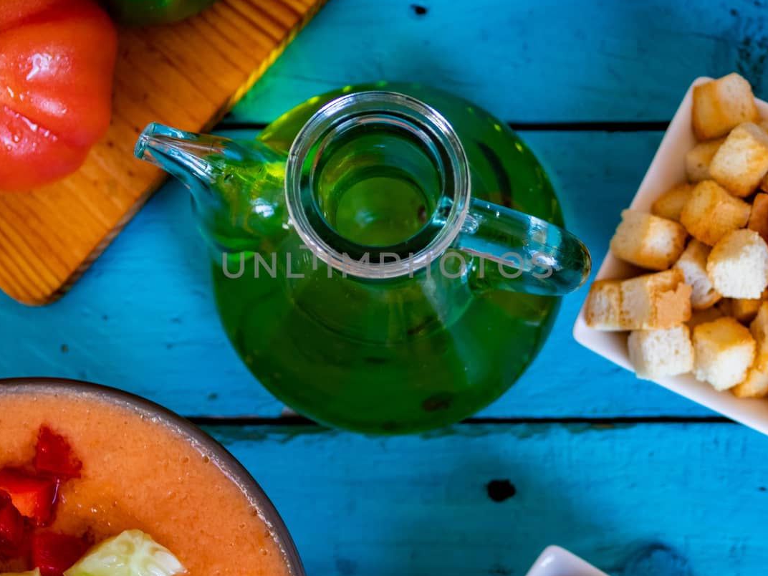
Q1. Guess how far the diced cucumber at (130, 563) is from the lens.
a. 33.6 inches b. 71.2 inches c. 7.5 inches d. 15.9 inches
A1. d. 15.9 inches

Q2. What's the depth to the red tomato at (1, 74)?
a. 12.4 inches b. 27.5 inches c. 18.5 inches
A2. c. 18.5 inches

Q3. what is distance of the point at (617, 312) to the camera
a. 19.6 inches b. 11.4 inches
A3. a. 19.6 inches

